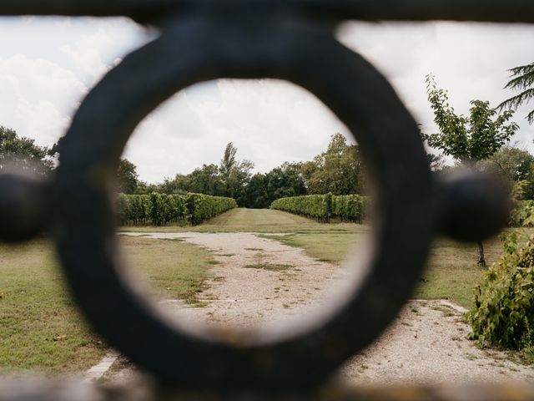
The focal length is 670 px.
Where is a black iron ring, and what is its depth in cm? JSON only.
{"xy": [241, 60], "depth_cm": 21.3}
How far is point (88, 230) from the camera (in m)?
0.213
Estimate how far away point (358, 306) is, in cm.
21.3
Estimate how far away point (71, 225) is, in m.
0.213
